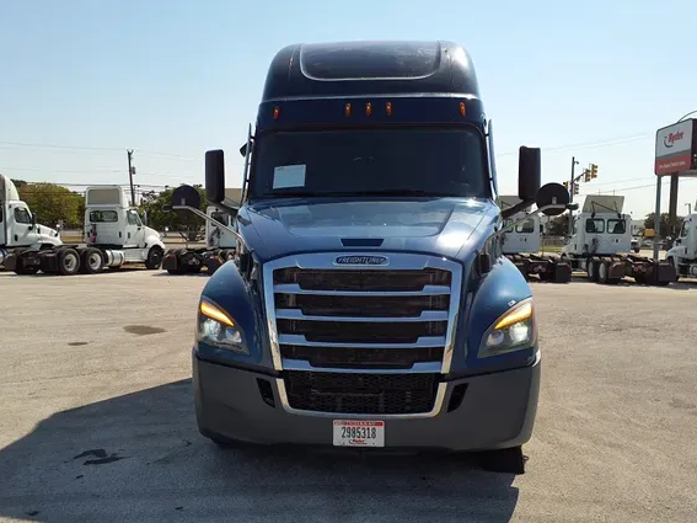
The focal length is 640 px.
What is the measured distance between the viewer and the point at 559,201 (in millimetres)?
4951

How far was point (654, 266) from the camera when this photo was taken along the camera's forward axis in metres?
23.6

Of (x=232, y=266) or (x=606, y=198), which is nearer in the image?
(x=232, y=266)

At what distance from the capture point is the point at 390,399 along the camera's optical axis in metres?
3.78

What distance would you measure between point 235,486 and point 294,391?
900 mm

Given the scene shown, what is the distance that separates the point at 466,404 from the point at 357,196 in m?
2.03

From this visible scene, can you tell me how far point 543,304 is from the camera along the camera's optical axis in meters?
15.4

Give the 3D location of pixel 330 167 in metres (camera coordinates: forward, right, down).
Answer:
(5.37, -0.15, -0.78)

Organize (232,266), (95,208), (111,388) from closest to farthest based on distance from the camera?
(232,266) → (111,388) → (95,208)

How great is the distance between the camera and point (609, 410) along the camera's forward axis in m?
6.18

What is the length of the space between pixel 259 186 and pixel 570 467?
3.29m

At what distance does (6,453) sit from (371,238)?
128 inches

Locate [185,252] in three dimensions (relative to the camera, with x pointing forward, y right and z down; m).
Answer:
(24.34, -6.23, -0.33)

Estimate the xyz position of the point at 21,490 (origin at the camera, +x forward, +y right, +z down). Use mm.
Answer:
(4095, -2116, 1479)

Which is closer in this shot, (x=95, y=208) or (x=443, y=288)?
(x=443, y=288)

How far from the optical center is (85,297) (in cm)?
1523

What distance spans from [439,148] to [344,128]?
2.70 ft

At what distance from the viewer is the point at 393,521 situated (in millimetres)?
3753

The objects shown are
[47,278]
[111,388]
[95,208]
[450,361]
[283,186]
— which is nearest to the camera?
[450,361]

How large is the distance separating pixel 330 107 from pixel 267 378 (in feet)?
8.91

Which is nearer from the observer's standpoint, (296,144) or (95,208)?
(296,144)

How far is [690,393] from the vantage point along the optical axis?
6.90 m

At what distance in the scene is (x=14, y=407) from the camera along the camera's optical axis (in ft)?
19.6
